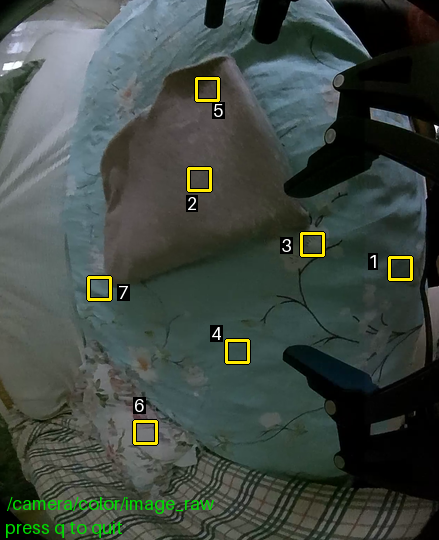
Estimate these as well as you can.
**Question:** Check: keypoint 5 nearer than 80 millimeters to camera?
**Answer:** No.

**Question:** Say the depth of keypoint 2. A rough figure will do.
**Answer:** 197 millimeters.

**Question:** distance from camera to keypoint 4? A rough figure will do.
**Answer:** 251 millimeters.

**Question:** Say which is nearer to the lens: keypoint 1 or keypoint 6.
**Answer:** Keypoint 1.

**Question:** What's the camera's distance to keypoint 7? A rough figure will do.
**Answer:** 431 millimeters.

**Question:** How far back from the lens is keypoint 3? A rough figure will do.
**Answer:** 176 millimeters.

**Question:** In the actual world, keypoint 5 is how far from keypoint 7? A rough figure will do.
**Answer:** 430 millimeters.

